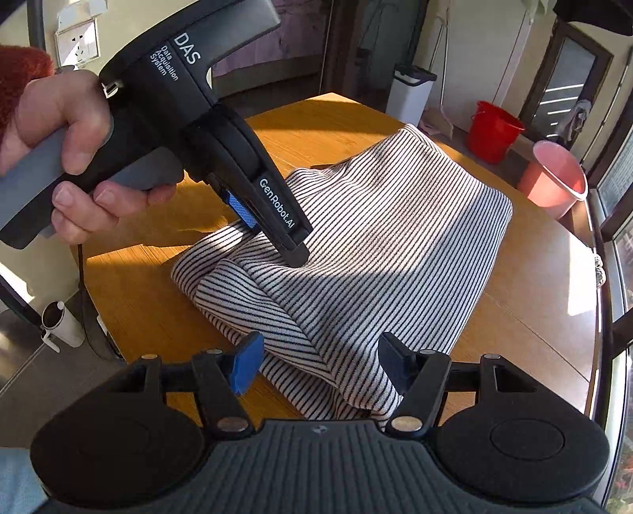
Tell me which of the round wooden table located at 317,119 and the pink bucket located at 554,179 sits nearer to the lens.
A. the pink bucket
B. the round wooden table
B
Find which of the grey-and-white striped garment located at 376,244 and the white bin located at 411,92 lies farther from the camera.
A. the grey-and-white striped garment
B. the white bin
B
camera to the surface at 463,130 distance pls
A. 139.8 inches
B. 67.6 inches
B
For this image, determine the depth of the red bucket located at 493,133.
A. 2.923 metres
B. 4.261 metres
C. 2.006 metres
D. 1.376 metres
D
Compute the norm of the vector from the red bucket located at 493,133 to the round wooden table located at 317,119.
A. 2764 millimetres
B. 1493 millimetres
B
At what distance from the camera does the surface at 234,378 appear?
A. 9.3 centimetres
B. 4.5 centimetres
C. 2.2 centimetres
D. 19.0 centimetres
A
